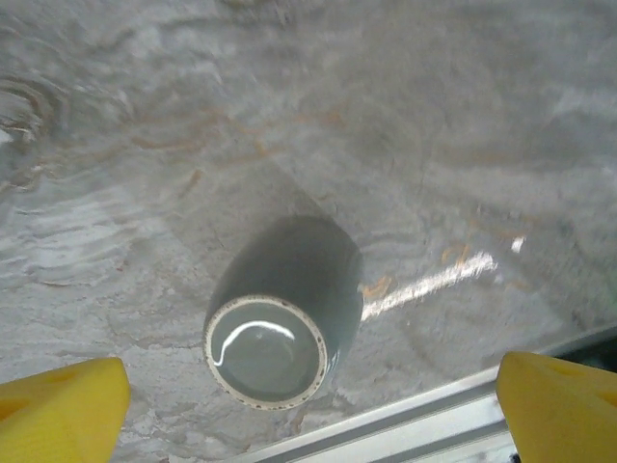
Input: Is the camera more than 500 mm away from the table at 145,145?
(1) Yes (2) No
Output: 2
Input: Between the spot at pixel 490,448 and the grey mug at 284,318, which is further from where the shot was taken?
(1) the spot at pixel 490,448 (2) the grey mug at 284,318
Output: 1
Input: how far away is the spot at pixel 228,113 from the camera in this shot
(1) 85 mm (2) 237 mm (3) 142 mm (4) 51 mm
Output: 2
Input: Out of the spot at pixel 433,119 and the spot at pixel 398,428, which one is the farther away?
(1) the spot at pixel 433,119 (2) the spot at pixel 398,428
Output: 2
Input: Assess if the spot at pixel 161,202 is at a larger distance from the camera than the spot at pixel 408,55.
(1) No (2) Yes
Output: 2
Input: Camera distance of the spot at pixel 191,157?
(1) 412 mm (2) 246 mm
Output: 2
